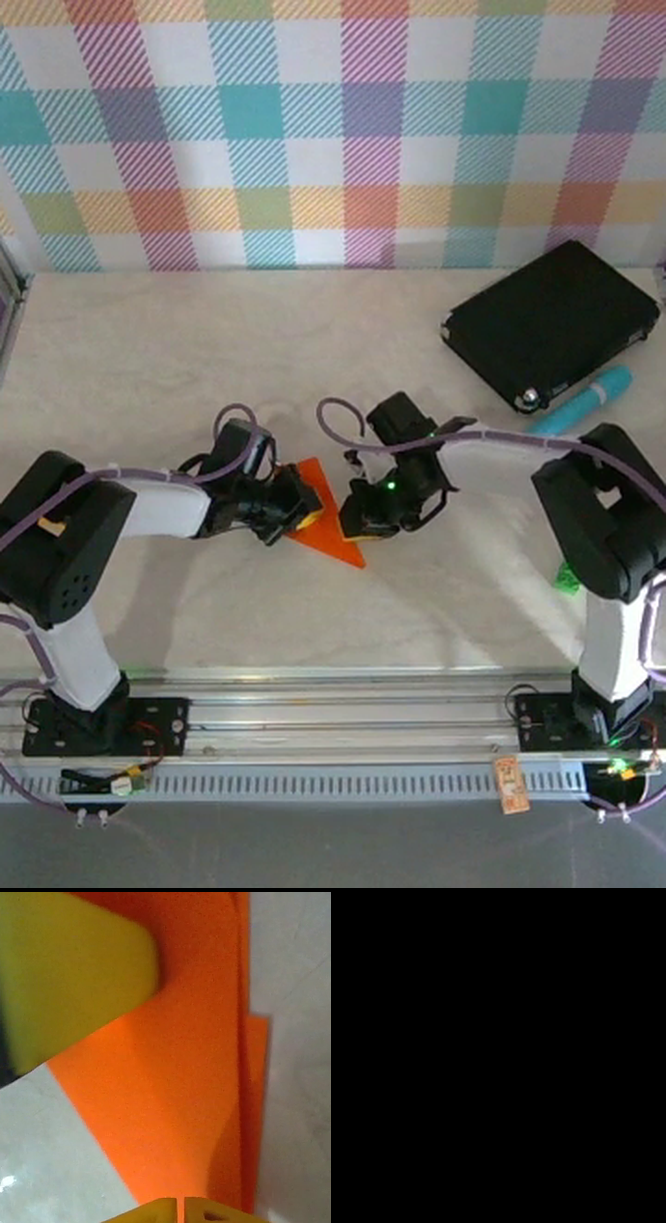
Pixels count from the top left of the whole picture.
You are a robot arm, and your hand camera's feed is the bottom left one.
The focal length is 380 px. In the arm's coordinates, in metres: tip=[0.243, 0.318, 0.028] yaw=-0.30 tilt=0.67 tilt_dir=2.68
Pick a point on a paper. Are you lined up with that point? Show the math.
Paper: at (160, 1085)
Going straight down, the gripper lands at: (214, 1187)
Gap right in the image ≈ -0.017 m
Gap up in the image ≈ 0.026 m
Image right, in the arm's axes = (cos(yaw), sin(yaw)) = (cos(-0.30), sin(-0.30)) = (0.955, -0.296)
Image up, in the arm's axes = (-sin(yaw), cos(yaw)) = (0.296, 0.955)
Move = gap right × image right + gap up × image up = -0.017 × (0.955, -0.296) + 0.026 × (0.296, 0.955) = (-0.009, 0.030) m
New position = tip + move = (0.243, 0.318) + (-0.009, 0.030) = (0.234, 0.348) m
Length of the move = √((-0.009)² + 0.030²) = 0.031 m
Lined up (within 0.02 m)? 0.031 ≥ 0.02, so no
